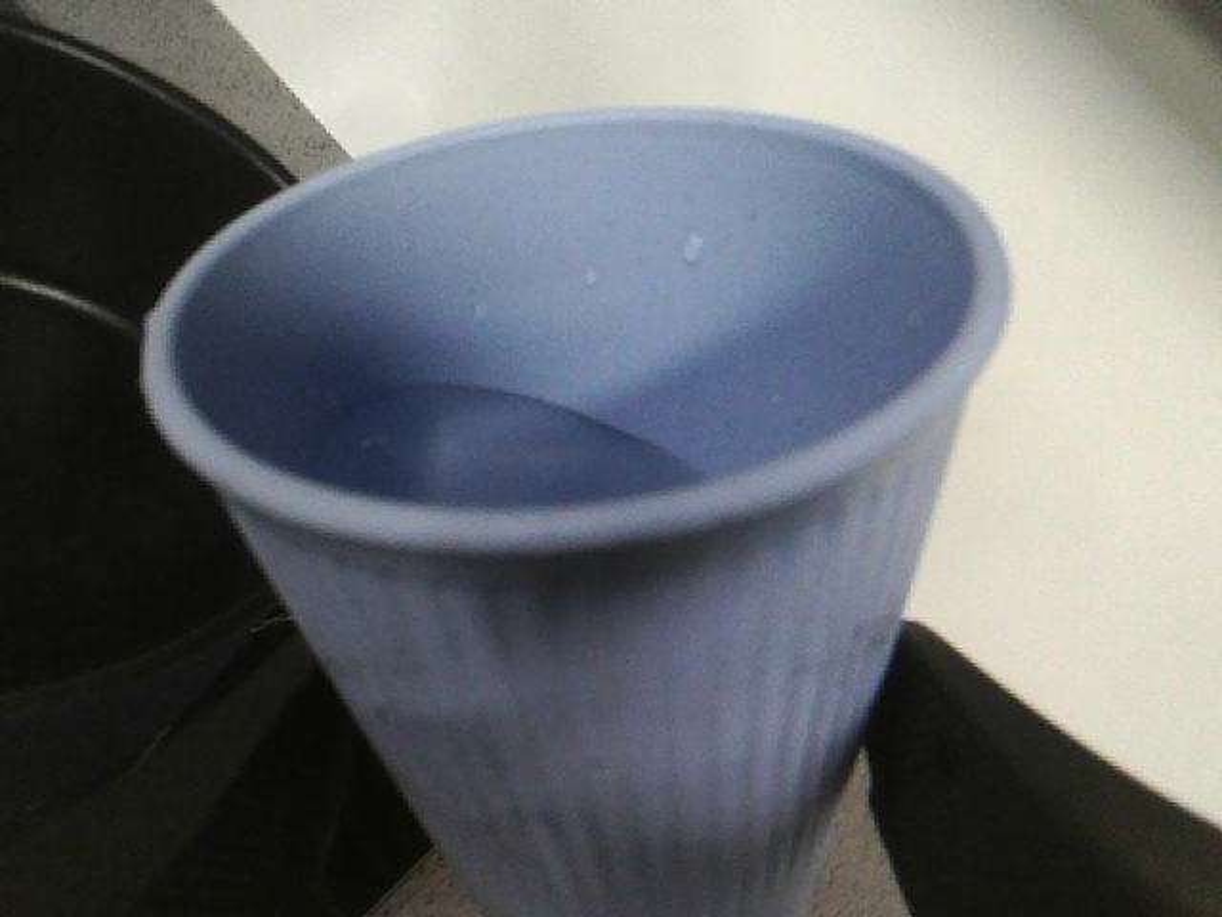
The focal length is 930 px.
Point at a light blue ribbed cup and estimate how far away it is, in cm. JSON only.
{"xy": [613, 692], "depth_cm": 6.8}
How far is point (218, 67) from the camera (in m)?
0.468
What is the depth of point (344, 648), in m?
0.073
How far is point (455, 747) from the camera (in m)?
0.076
